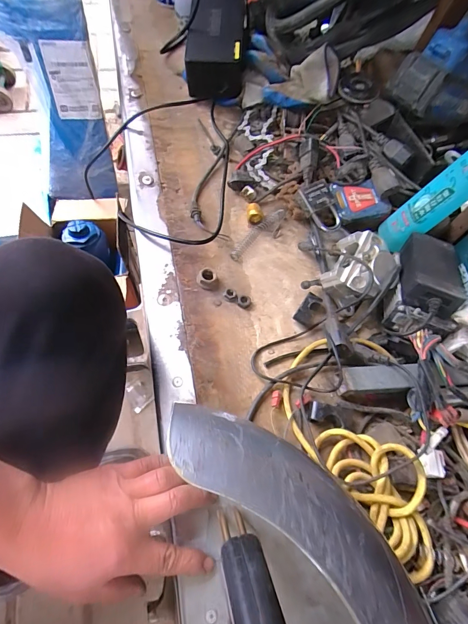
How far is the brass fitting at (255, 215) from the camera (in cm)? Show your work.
Edge pixels: (255, 202), (255, 225)
True size: about 3.2 cm
Apparent size = 225 - 202 = 23 px
Focal length: about 340 px
Distance = focal length * true size / apparent size = 340 * 3.2 / 23 = 47.3 cm
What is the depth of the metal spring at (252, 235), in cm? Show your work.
Edge pixels: (230, 254), (286, 213)
True size: about 9.4 cm
Apparent size = sqrt((286 - 230)^2 + (254 - 213)^2) = 69 px
Distance = focal length * true size / apparent size = 340 * 9.4 / 69 = 46.3 cm
